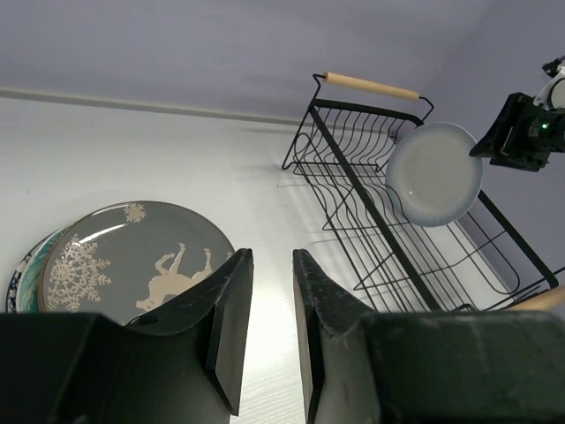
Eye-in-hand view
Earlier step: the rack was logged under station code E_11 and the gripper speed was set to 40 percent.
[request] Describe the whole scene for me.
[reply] A stack of dark decorated plates sits on a white surface at the left, and a black wire dish rack with wooden handles stands at the right. A black gripper at the right edge is holding a plain white plate at the rack. Another pair of black gripper fingers is in the foreground.
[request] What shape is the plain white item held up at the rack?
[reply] It is round.
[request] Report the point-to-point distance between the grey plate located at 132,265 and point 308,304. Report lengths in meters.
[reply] ~0.355 m
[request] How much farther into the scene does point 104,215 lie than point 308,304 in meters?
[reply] ~0.310 m
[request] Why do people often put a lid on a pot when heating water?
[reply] A lid keeps the heat in, so the water boils sooner.
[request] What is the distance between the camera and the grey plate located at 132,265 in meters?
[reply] ~0.391 m
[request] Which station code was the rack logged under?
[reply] Station code E_11.
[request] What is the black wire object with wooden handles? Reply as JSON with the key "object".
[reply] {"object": "dish rack"}
